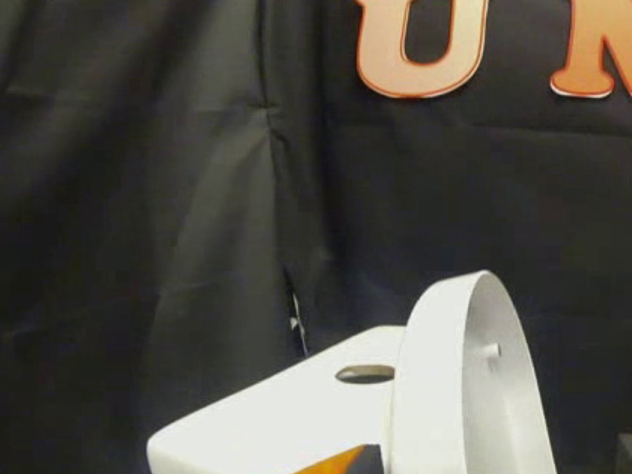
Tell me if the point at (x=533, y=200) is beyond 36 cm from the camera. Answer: yes
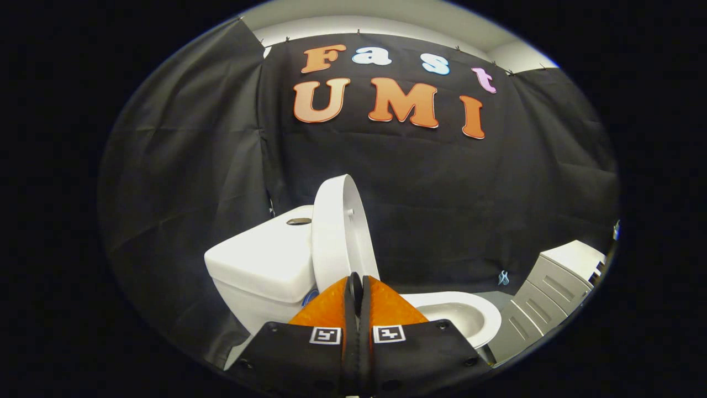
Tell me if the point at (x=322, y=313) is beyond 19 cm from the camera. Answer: no
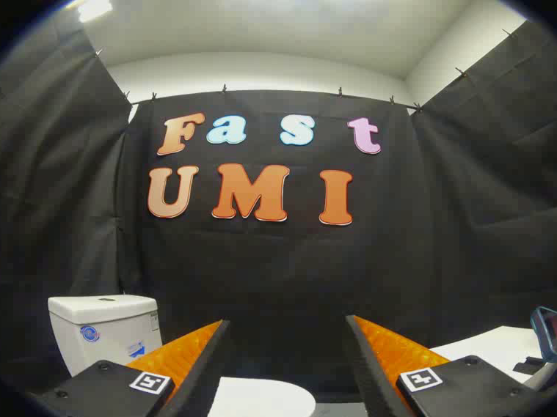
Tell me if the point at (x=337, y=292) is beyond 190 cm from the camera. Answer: no
